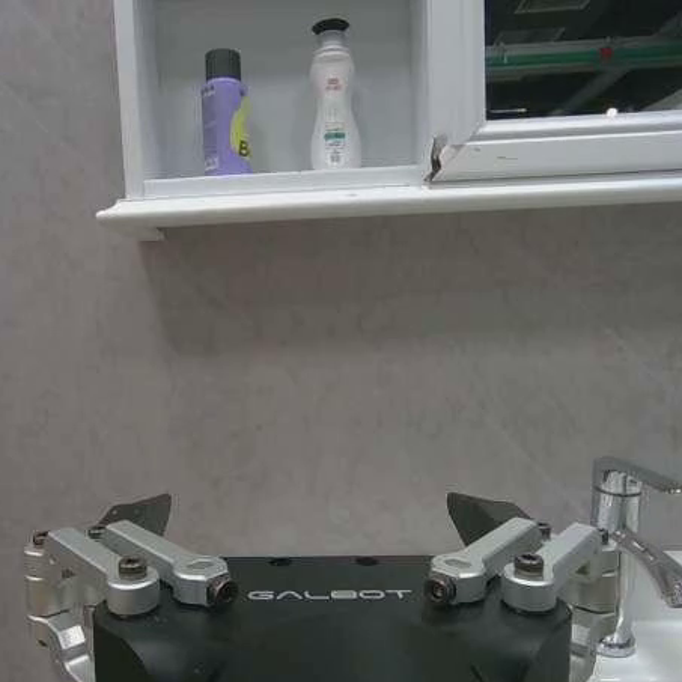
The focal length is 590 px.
Input: The purple bottle at pixel column 225, row 94 width? Tell me briefly.
Output: 41 mm or so.
Input: How long is it, the purple bottle at pixel column 225, row 94? Answer in a sentence.
Output: I make the purple bottle at pixel column 225, row 94 about 119 mm.
